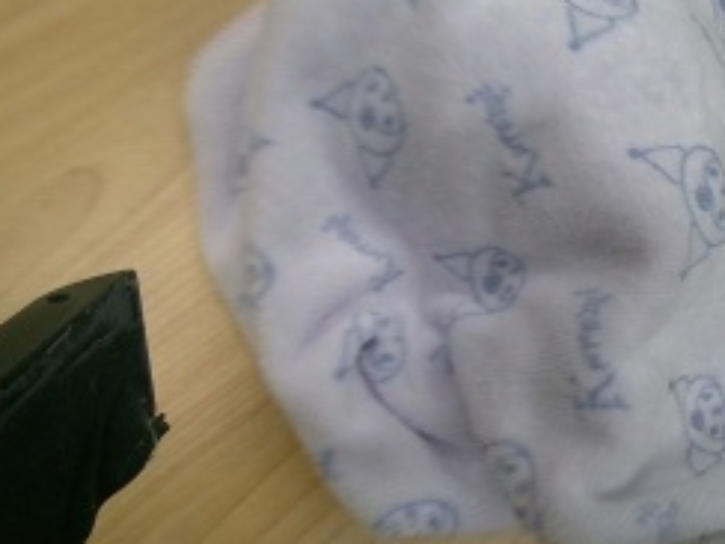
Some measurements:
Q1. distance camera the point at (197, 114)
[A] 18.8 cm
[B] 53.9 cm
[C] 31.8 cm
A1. A

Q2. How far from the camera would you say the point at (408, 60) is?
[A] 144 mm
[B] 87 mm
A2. A

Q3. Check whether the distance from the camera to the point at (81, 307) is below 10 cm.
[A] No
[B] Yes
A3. B

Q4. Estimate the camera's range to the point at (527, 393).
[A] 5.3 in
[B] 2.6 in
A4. A

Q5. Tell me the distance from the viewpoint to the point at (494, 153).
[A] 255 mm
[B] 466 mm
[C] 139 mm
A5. C

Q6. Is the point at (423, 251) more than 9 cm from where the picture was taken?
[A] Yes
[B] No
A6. A

